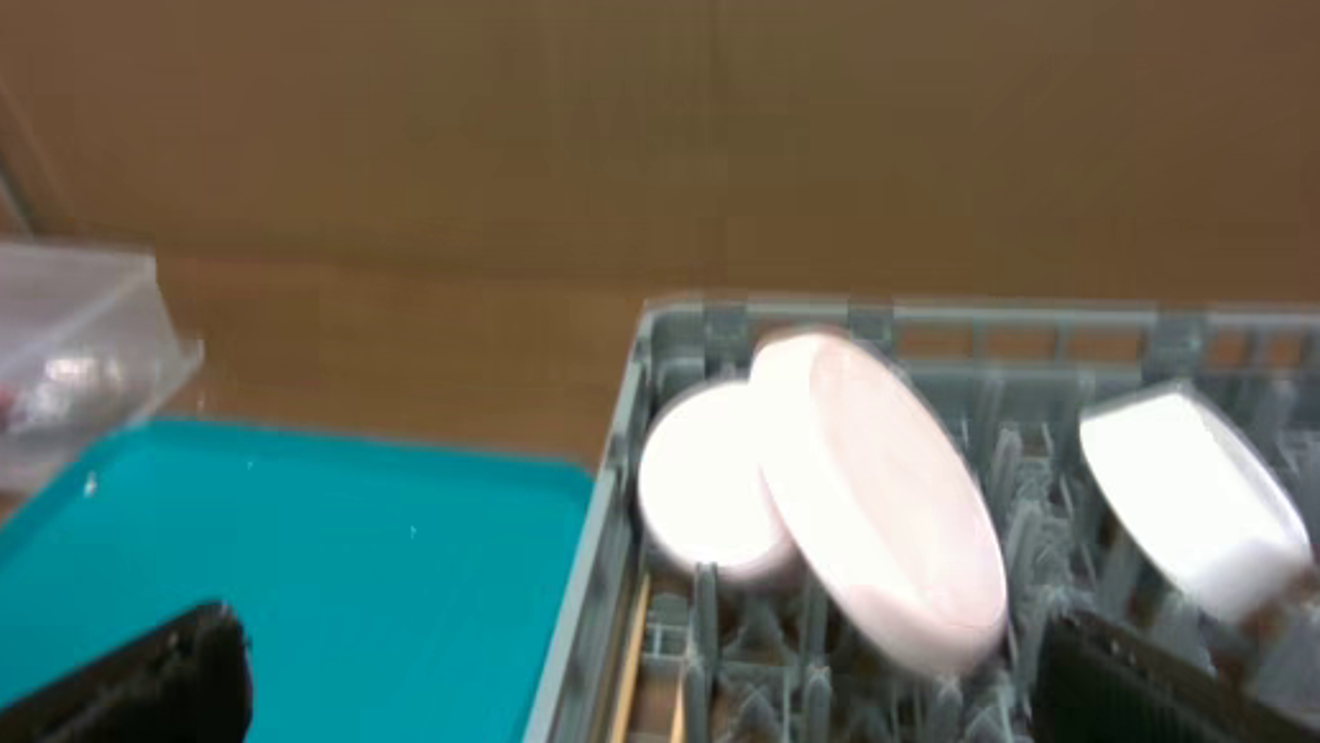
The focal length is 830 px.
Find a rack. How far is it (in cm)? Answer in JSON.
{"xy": [672, 351], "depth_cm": 57.6}
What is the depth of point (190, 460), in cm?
62.9
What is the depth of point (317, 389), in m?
0.702
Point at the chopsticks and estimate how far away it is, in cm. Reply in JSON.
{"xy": [619, 721], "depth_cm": 40.6}
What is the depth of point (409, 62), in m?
0.742
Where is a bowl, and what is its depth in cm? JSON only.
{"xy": [711, 491], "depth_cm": 42.9}
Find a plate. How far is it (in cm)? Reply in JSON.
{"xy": [877, 504], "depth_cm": 36.6}
